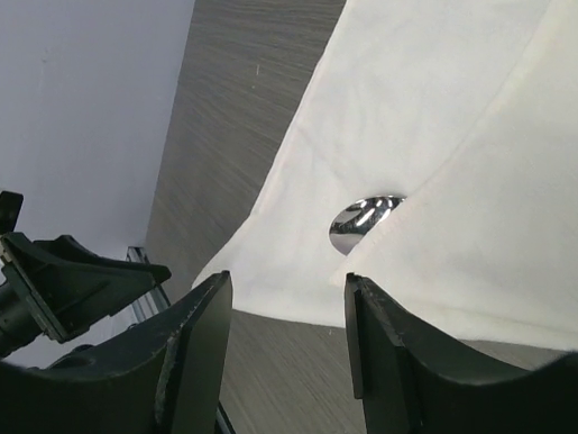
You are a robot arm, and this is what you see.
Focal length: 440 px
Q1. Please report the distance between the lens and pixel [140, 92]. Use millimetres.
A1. approximately 698 millimetres

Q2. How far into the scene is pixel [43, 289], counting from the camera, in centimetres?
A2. approximately 36.9 centimetres

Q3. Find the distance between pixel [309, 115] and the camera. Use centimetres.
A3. approximately 36.9 centimetres

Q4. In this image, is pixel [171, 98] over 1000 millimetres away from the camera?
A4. no

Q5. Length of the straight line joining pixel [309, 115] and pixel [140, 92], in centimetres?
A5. approximately 42.7 centimetres

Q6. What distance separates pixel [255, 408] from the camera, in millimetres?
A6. approximately 406 millimetres

